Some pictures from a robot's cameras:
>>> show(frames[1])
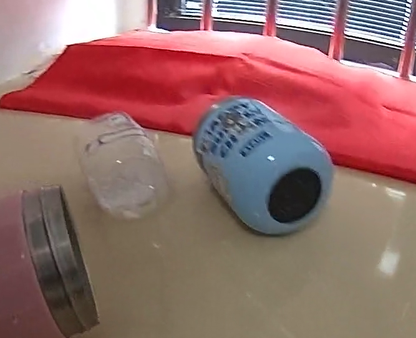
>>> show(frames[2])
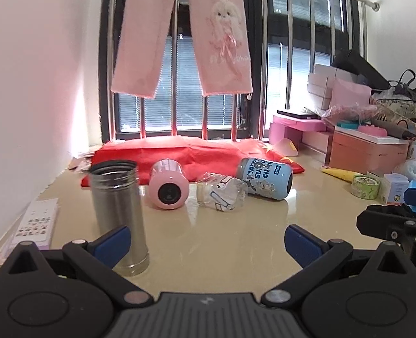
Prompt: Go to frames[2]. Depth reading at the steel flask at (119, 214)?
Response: 26.9 cm

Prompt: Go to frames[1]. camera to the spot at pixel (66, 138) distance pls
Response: 53.6 cm

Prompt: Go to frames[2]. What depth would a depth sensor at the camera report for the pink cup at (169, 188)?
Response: 45.8 cm

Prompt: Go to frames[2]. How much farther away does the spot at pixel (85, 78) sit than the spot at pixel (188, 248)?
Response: 54.9 cm

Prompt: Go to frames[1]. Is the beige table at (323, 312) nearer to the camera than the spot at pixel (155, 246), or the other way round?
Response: the beige table at (323, 312)

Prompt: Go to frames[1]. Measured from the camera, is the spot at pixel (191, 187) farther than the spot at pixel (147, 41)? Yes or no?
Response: no

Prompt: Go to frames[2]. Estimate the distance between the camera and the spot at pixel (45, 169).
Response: 56.7 cm

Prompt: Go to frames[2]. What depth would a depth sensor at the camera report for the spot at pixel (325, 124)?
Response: 79.4 cm

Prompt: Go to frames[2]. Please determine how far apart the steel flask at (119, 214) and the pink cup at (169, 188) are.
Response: 19.2 cm

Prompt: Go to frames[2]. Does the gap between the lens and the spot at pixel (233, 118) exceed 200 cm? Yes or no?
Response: no

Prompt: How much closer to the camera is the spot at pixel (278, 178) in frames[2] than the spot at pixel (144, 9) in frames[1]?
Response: 58.1 cm

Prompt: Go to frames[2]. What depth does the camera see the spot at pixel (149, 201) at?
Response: 51.8 cm

